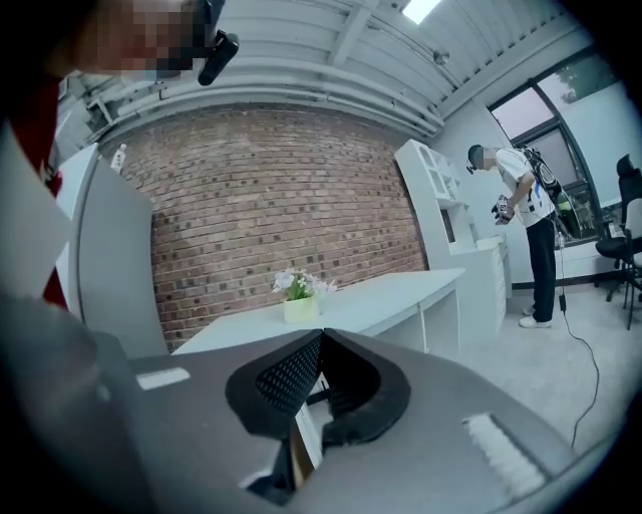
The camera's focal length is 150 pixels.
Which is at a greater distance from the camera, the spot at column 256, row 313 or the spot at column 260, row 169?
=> spot at column 260, row 169
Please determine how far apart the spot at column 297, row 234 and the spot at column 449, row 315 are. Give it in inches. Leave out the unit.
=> 39.6
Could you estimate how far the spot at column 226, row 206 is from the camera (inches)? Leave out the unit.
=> 32.5
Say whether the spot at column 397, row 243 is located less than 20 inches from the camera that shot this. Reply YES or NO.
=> NO.
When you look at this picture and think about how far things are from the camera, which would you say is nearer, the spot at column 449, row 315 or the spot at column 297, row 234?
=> spot at column 449, row 315
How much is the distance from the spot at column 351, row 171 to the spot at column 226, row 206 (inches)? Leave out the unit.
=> 39.5
